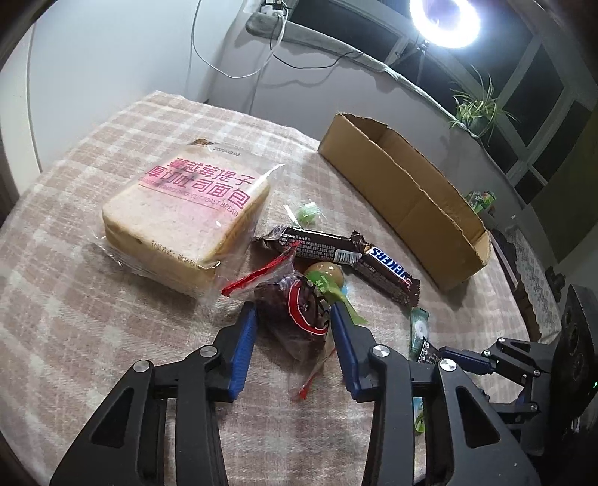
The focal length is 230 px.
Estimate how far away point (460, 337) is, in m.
0.192
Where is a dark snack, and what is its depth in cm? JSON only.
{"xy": [316, 245], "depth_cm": 15.3}
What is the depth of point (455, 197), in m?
0.312
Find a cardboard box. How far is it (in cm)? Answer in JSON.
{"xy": [424, 208], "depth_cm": 21.0}
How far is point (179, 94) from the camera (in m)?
0.389
